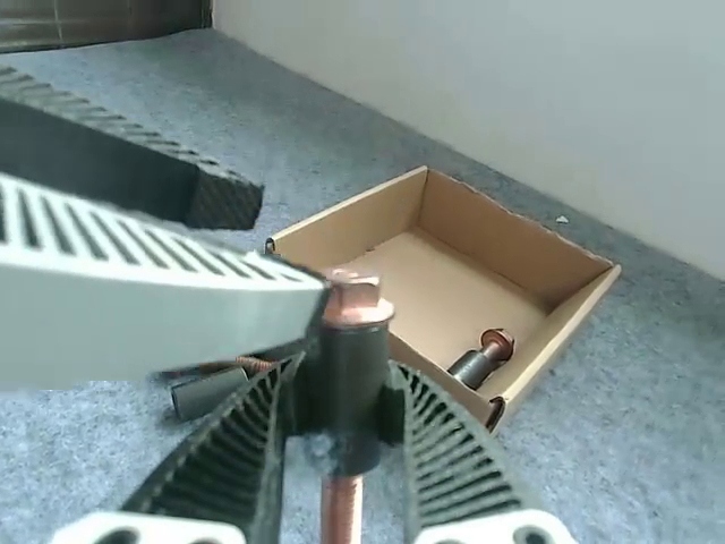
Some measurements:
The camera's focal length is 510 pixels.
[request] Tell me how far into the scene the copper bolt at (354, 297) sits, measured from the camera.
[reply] 10.1 cm.
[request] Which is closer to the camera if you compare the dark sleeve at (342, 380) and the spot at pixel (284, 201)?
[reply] The dark sleeve at (342, 380).
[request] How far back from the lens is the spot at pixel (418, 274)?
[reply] 35.6 cm.
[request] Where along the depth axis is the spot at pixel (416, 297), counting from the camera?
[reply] 33.8 cm.
